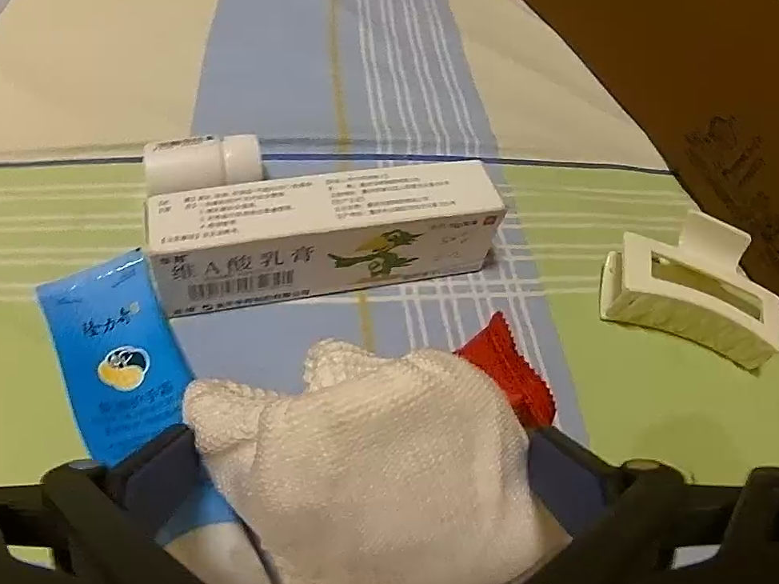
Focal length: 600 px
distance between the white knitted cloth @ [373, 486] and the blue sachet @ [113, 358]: 0.106 m.
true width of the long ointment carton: 0.043 m.
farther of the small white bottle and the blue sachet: The small white bottle.
